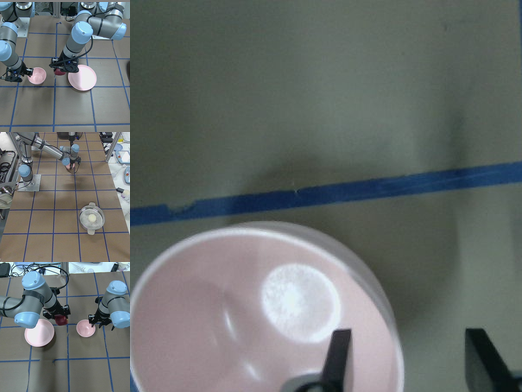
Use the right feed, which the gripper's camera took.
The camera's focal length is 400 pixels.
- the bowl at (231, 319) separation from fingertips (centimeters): 10.4
